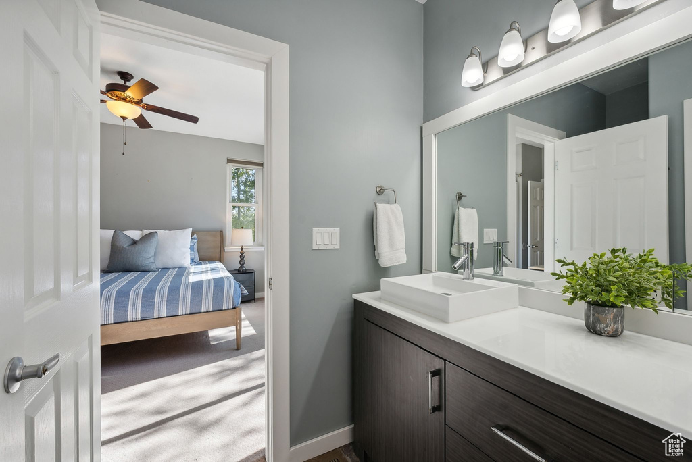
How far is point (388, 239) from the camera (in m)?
1.708
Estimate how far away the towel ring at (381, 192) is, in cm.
177.8
